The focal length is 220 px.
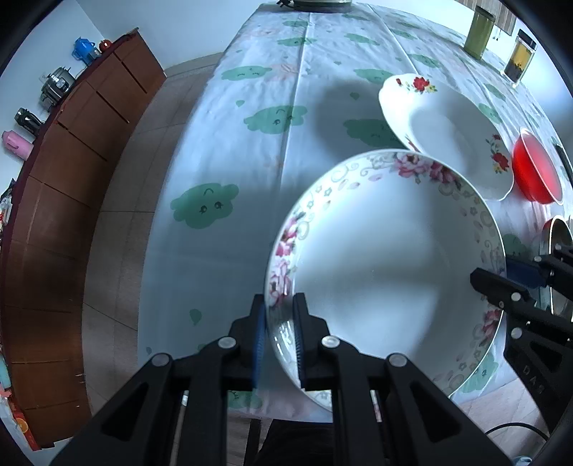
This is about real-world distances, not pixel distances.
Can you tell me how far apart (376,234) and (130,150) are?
195.2 centimetres

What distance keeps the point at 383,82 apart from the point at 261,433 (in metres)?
1.325

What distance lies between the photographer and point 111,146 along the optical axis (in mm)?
1243

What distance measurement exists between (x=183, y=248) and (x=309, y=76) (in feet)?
0.830

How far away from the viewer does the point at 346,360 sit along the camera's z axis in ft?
0.214

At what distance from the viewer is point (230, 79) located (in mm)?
234

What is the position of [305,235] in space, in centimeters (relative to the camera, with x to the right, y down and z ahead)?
(1.5, -0.6, 13.1)

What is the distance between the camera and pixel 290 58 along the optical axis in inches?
9.24

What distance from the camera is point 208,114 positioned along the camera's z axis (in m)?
0.219

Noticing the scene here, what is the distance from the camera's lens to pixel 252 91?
22.1cm

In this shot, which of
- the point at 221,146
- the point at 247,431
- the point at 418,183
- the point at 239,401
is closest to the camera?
the point at 418,183

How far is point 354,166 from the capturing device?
0.119 m

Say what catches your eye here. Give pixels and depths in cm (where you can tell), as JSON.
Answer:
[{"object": "counter", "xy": [229, 151], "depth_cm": 20.1}, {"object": "pink-flowered plate", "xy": [390, 265], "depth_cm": 13.8}, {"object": "wooden sideboard", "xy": [60, 186]}]

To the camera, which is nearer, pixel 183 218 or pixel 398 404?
pixel 398 404

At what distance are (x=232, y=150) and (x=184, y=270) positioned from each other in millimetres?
124

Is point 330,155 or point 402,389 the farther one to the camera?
point 330,155

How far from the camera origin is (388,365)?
61mm

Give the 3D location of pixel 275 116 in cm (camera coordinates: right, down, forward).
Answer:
(-0.5, -13.7, 20.5)
